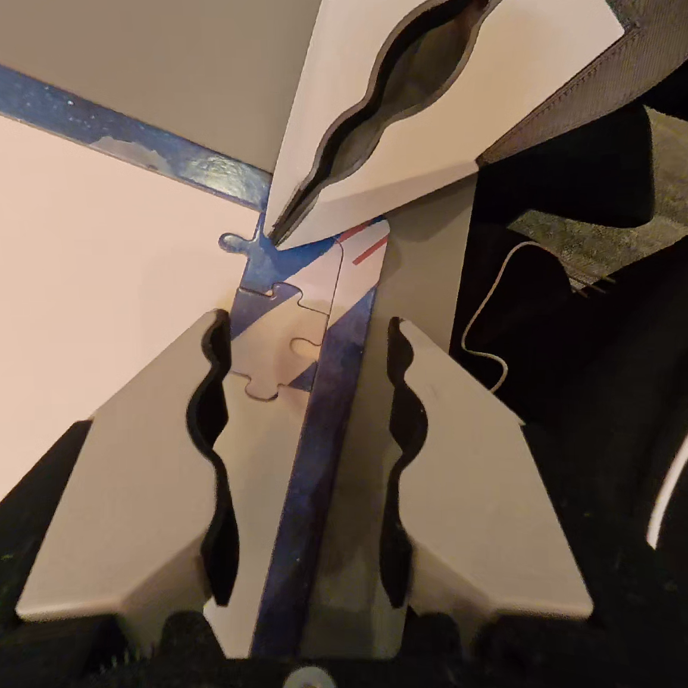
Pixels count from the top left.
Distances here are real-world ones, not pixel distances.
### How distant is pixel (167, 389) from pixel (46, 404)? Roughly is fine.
Somewhere around 2 inches.

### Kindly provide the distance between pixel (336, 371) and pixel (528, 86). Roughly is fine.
Just about 4 inches.

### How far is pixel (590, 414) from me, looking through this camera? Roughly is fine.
Approximately 7 inches.

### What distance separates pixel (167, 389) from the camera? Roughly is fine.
Maybe 4 inches.

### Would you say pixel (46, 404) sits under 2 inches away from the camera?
No

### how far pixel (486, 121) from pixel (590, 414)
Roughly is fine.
That's roughly 4 inches.

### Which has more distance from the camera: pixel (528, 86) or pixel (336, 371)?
Pixel (336, 371) lies farther out.

